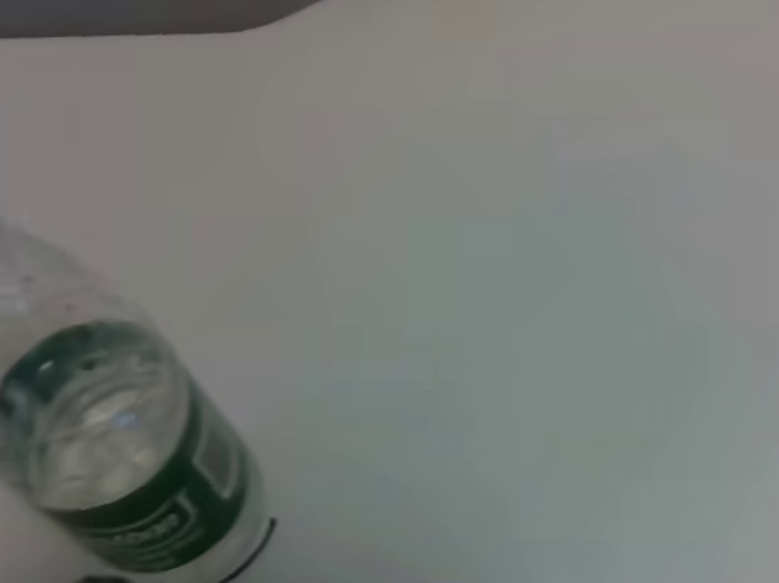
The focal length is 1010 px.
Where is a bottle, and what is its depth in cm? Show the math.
Pixel: (117, 441)
Endpoints: (20, 494), (153, 328)
Apparent size = √((153 - 20)² + (494 - 328)²) = 213 px
Physical size ≈ 5.4 cm
Distance from the camera = focal length · physical size / apparent size = 1010 · 5.4 / 213 = 25.6 cm
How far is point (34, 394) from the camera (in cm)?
24.8
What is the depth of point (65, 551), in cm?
35.4
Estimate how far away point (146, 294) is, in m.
0.406
